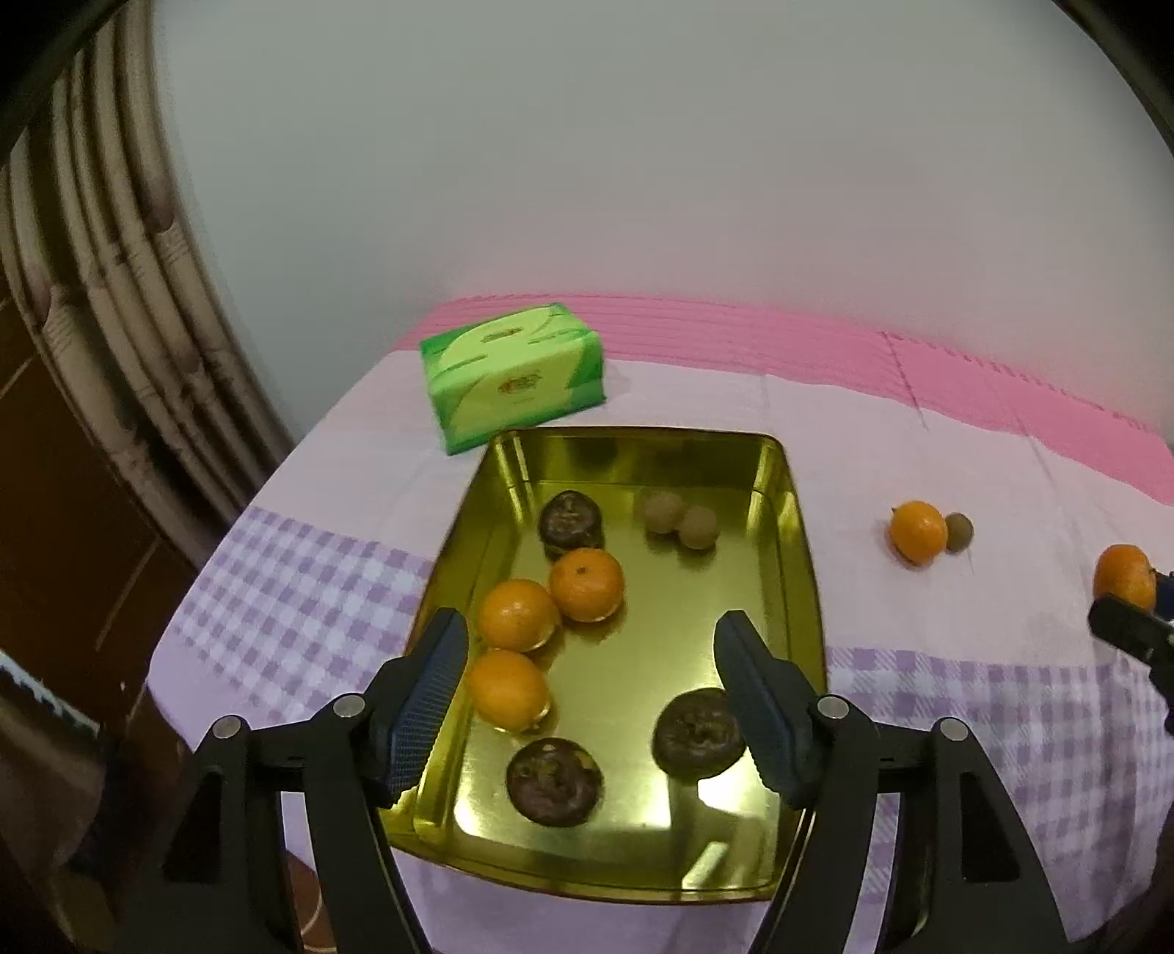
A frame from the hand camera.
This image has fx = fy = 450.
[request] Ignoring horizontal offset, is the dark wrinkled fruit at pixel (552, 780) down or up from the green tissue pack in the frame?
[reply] down
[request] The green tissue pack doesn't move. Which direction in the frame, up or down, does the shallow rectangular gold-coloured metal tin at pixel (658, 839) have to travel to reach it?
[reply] up
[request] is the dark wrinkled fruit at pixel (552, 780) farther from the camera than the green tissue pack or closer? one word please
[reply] closer
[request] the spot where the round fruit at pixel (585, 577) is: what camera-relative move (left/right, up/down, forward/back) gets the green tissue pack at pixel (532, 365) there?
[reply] 3.9 cm to the right; 13.4 cm down; 9.4 cm back
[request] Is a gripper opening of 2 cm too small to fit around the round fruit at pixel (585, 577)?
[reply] yes
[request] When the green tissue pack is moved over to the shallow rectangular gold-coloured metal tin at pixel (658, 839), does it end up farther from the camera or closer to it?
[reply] closer
